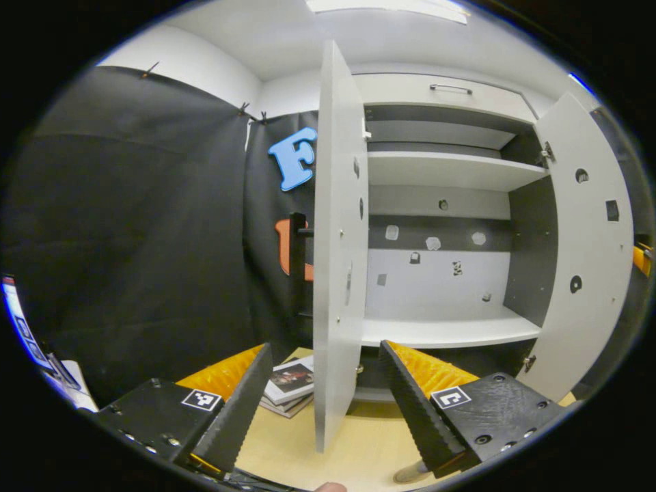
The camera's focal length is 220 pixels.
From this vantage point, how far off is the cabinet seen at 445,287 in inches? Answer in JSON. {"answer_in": 23.9}
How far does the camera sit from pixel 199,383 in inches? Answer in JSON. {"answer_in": 2.9}
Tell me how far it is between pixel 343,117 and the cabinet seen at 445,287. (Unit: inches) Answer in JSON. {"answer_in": 24.4}
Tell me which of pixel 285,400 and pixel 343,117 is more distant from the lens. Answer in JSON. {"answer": "pixel 285,400"}
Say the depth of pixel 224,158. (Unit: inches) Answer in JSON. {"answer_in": 33.3}
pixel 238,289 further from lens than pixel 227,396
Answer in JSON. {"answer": true}
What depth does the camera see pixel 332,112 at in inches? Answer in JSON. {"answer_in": 6.6}
